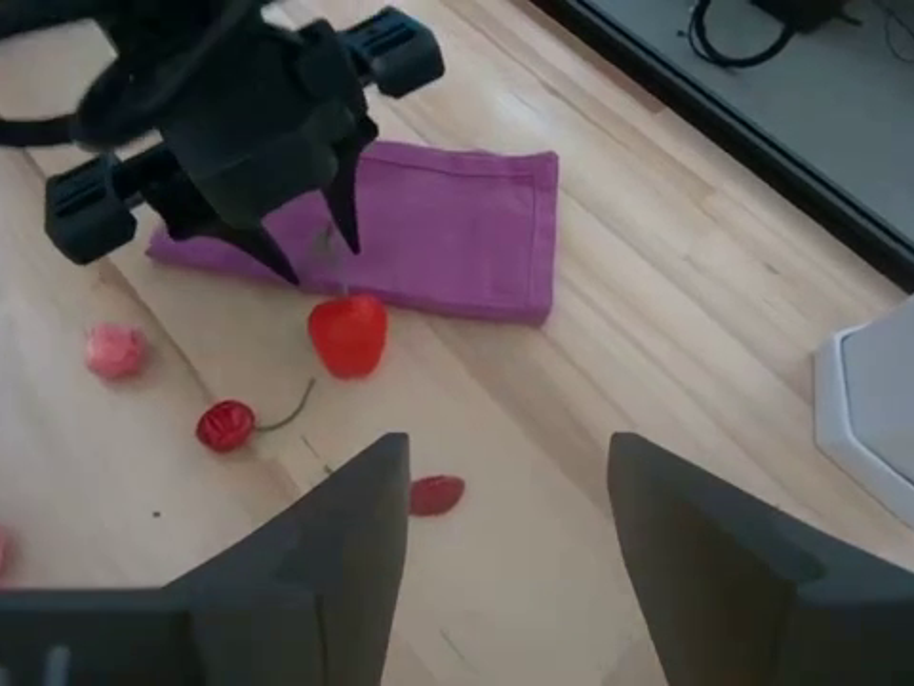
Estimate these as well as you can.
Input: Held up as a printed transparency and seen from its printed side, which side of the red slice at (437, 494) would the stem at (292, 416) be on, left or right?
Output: left
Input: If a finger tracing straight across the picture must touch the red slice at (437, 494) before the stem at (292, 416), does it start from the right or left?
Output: right
